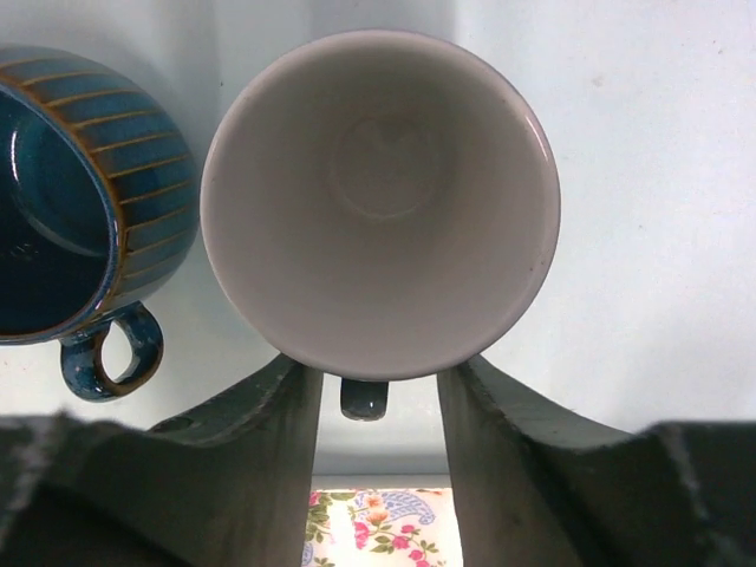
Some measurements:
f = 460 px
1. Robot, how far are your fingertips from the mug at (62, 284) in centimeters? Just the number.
11.0
